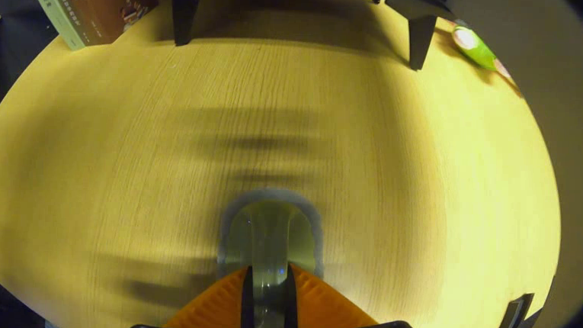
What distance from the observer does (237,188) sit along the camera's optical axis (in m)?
0.199

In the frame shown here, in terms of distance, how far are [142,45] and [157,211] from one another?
28.7 cm

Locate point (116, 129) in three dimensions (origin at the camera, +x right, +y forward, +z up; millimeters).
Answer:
(-187, 220, 45)

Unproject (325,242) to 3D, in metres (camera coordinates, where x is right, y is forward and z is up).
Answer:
(0.027, 0.183, -0.069)

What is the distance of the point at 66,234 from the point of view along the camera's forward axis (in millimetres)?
168

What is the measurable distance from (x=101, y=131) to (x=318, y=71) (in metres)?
0.257

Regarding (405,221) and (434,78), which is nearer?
(405,221)

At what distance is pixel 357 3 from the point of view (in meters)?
0.358

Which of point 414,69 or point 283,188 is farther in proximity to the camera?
point 414,69

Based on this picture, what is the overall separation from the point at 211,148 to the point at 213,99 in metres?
0.064

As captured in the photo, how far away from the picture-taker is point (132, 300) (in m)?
0.151

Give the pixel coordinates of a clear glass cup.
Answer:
(270, 232)

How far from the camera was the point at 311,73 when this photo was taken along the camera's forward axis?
0.847 feet

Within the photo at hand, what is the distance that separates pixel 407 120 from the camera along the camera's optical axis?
0.238 meters

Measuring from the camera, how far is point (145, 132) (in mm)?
219

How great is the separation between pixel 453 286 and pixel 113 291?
0.309 m

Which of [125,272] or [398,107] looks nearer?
[125,272]

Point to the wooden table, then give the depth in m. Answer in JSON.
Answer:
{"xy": [97, 159], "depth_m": 0.204}

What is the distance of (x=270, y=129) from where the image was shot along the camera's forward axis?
225 mm
